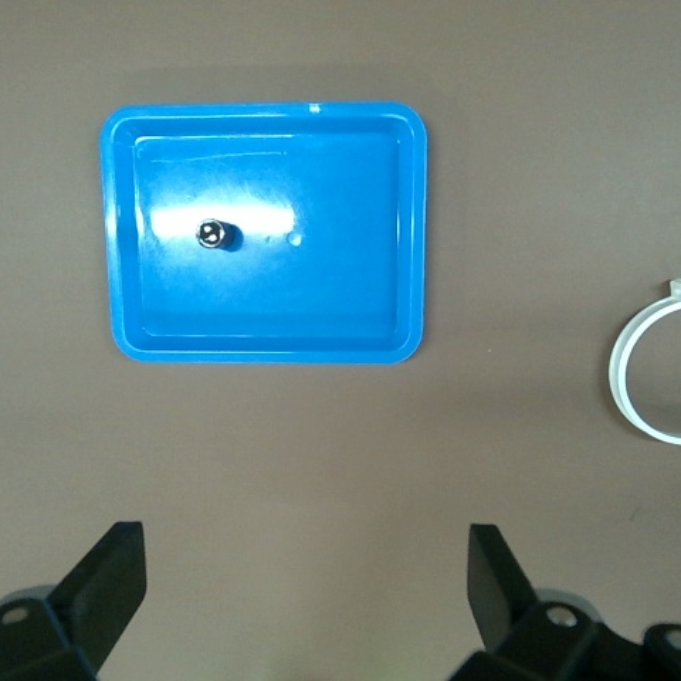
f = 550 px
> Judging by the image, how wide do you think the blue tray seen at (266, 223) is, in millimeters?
331 mm
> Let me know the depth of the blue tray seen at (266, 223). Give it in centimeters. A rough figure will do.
59 cm
